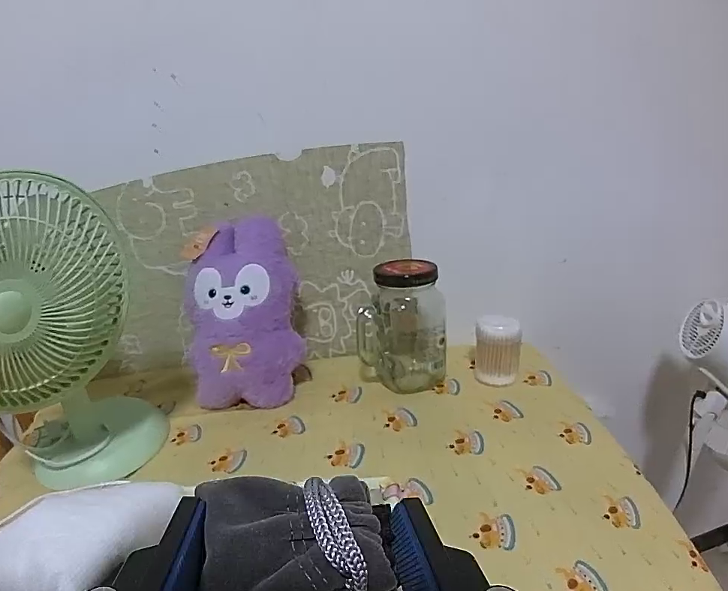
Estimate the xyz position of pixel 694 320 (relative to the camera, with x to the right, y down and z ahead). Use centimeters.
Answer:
(48.7, 0.6, 55.4)

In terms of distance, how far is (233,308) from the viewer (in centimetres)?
50.0

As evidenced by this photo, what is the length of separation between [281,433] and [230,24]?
496 mm

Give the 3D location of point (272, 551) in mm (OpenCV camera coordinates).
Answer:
(-20, 57, 91)

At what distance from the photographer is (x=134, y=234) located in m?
0.553

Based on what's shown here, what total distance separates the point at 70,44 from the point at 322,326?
531 millimetres

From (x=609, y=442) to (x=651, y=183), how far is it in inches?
16.71

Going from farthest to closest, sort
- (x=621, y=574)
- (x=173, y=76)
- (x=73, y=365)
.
(x=173, y=76)
(x=73, y=365)
(x=621, y=574)

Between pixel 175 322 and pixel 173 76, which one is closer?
pixel 173 76

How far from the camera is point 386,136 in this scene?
0.556 meters

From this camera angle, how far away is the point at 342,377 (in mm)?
574

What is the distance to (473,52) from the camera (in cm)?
53.0

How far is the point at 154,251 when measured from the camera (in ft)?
1.847

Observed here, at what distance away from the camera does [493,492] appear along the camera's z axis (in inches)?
13.99

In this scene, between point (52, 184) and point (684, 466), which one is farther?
point (684, 466)

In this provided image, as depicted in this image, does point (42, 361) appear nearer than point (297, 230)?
Yes

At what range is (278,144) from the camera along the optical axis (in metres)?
0.544

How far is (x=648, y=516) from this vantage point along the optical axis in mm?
304

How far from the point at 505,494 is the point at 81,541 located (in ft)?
1.116

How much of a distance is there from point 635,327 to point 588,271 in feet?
0.467

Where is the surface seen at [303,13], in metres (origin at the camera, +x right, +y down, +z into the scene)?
(-0.059, -0.357, 0.496)

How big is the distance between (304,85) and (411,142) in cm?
14.8

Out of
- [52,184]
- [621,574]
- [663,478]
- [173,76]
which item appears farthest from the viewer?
[663,478]
